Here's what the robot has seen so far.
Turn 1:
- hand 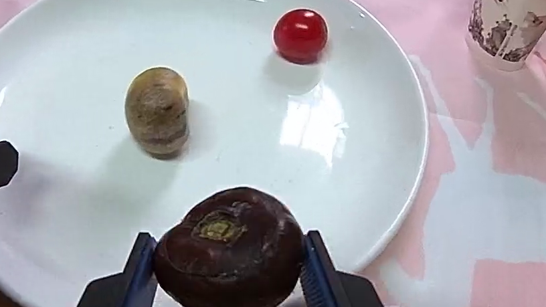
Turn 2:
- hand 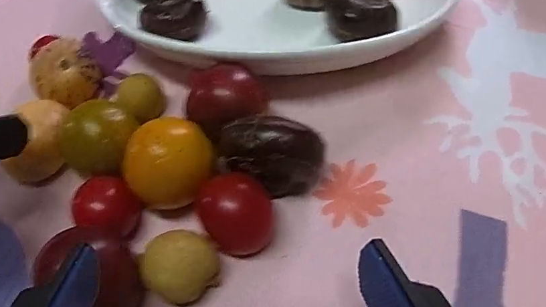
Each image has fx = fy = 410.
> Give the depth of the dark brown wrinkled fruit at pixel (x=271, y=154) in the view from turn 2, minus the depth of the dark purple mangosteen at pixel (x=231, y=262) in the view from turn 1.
2.0 inches
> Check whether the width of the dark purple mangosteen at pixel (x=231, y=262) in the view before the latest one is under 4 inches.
Yes
